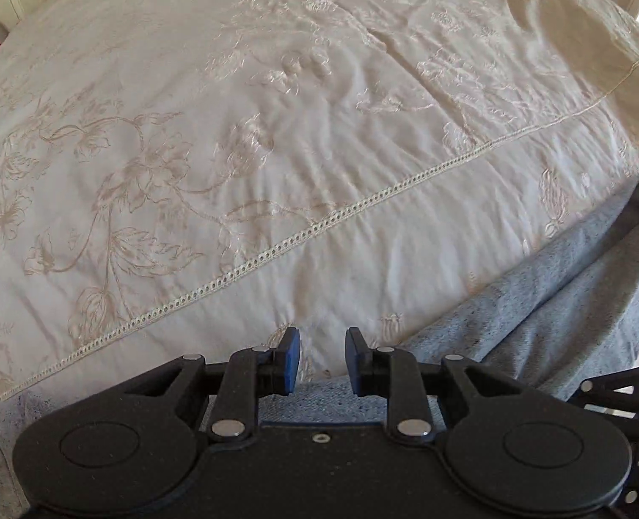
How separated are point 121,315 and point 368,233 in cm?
18.0

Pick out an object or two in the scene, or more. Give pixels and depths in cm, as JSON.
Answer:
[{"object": "cream embroidered bedspread", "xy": [276, 154], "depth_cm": 23.3}]

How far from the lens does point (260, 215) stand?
8.44 inches

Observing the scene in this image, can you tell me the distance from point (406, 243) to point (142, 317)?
0.184 metres

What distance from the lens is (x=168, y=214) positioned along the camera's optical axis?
0.695 feet

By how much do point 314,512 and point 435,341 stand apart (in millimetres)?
139

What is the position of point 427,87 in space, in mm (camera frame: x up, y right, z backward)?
(175, 109, -273)

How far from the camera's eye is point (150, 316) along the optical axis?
0.185m

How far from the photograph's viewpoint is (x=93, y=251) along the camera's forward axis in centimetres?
19.9

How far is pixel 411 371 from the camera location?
8.3 cm

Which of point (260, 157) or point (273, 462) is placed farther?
point (260, 157)

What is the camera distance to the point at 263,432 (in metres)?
0.059

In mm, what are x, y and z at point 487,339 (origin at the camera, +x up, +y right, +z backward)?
(-48, 101, -167)

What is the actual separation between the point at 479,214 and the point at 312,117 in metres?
0.156

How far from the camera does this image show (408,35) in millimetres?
313

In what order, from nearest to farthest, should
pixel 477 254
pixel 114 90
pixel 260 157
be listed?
pixel 477 254 < pixel 260 157 < pixel 114 90

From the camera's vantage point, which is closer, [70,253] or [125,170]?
[70,253]

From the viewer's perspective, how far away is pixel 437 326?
0.169m
